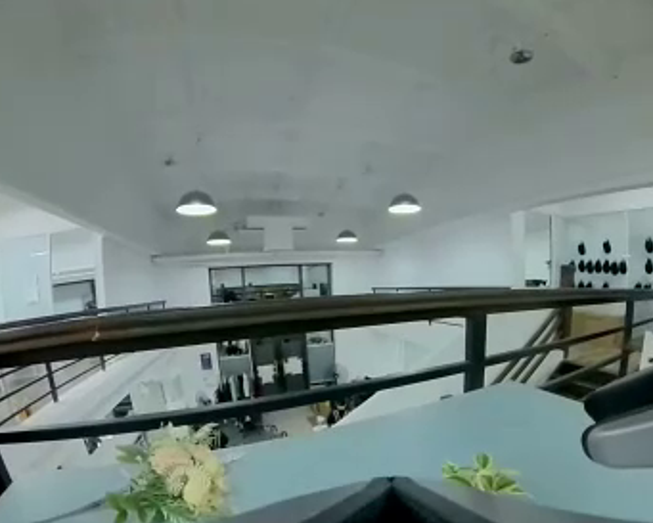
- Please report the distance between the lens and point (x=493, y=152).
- about 145.6 inches
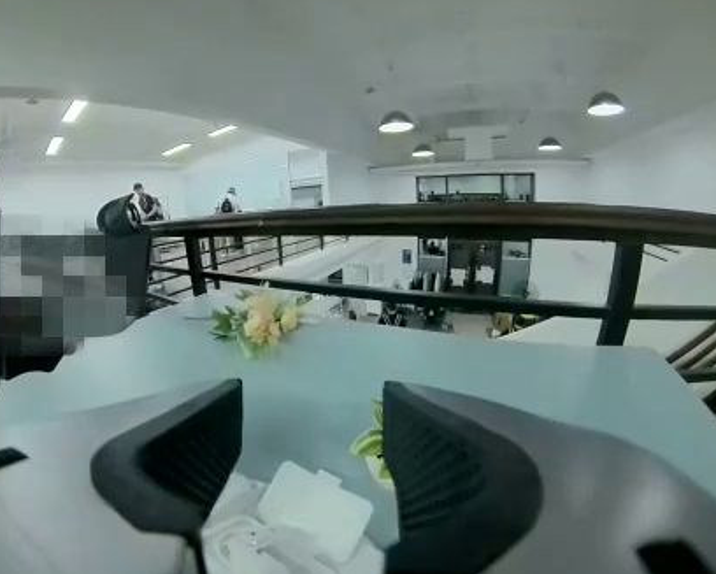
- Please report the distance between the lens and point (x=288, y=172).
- about 199.6 inches
